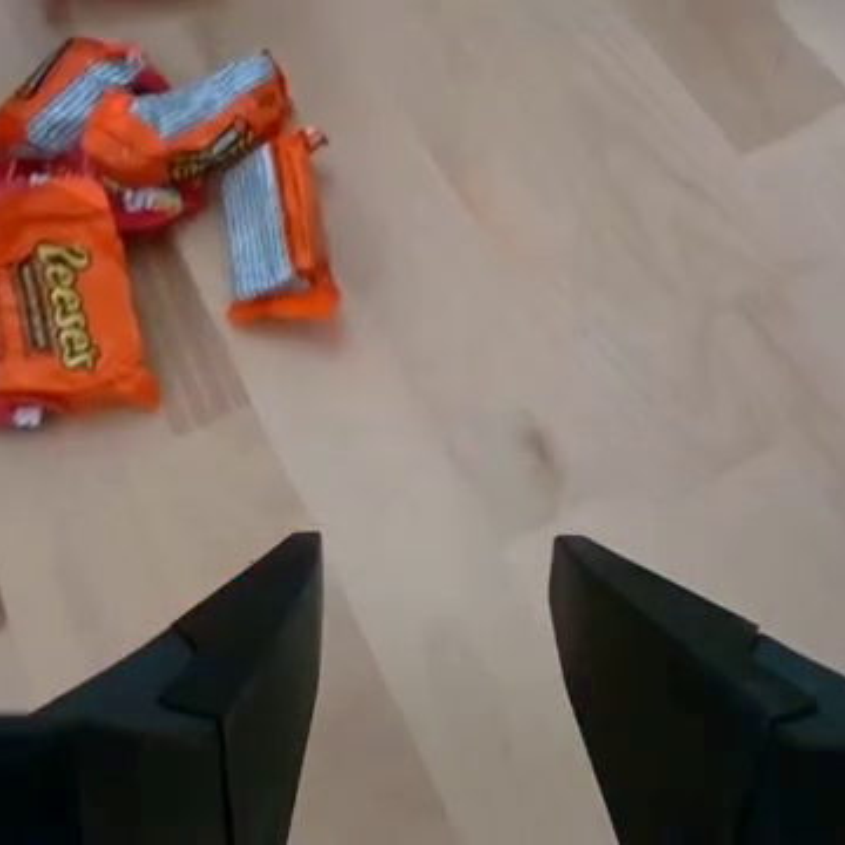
1. How far to the left or right of where the gripper is pointing is the orange pack at x=41, y=249? In m, please. Format: JSON Count right as positive.
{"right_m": -0.116}
2. What depth would a depth sensor at the camera report for the orange pack at x=41, y=249? In m, please. Format: JSON
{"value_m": 0.237}
3. Range to the orange packet at x=285, y=289? In m, please. Format: JSON
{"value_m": 0.240}
4. Does the orange packet at x=285, y=289 lie on the left-hand or right-hand side of the gripper? Format: JSON
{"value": "left"}
